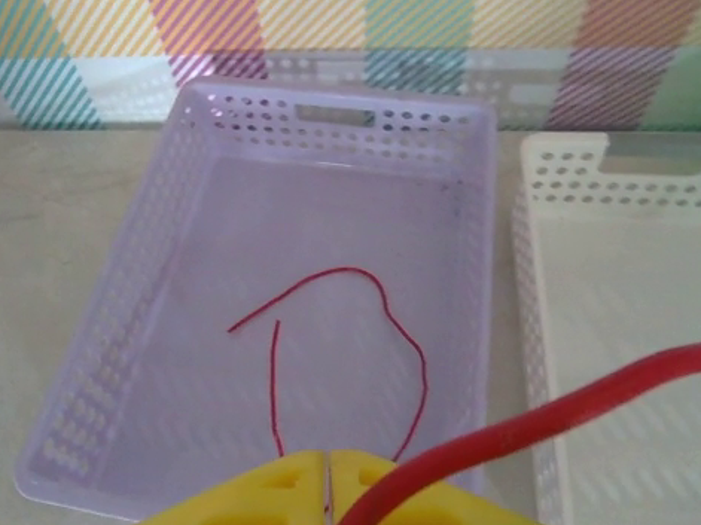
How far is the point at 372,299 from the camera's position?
457 millimetres

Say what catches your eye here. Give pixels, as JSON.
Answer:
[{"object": "red wire", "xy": [570, 408]}]

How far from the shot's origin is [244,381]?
1.389ft

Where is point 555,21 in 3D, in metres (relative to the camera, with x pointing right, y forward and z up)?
(0.167, 0.480, 0.196)

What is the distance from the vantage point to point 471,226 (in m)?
0.44

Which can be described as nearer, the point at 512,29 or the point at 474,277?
the point at 474,277

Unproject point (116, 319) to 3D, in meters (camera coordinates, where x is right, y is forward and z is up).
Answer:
(-0.162, 0.398, -0.039)

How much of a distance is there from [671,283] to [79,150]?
21.03 inches

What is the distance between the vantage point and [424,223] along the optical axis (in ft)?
1.63

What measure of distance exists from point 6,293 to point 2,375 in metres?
0.07

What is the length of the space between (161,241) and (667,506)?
397mm

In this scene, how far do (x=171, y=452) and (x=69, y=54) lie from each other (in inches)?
14.15

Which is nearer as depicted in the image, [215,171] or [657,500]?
[657,500]

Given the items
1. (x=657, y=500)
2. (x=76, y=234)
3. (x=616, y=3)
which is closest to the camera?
(x=657, y=500)

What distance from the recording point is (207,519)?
0.230 feet

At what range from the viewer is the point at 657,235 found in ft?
1.59

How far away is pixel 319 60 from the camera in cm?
51.3

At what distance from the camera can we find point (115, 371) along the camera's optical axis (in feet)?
1.32
